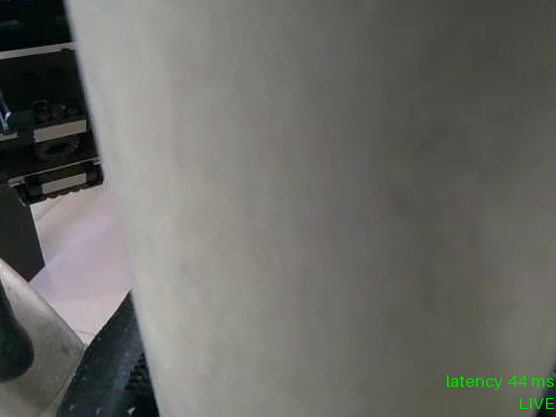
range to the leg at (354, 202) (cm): 5.1
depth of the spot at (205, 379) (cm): 6.4
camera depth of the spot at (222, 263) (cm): 5.6
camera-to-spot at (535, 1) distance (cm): 4.6
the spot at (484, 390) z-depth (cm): 6.4
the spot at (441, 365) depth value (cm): 6.0
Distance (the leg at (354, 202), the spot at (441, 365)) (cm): 2.5
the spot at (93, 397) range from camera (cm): 6.5
